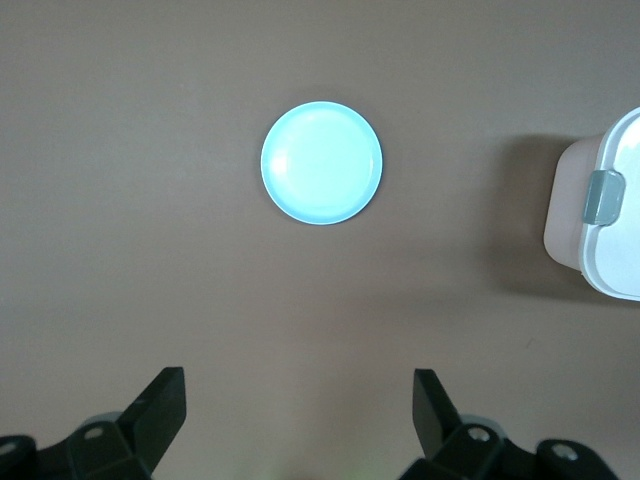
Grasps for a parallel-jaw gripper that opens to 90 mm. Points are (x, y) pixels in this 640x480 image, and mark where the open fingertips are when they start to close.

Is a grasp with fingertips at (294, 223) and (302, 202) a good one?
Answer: Yes

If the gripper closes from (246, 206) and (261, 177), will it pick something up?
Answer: No

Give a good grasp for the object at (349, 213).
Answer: [[349, 184], [379, 202]]

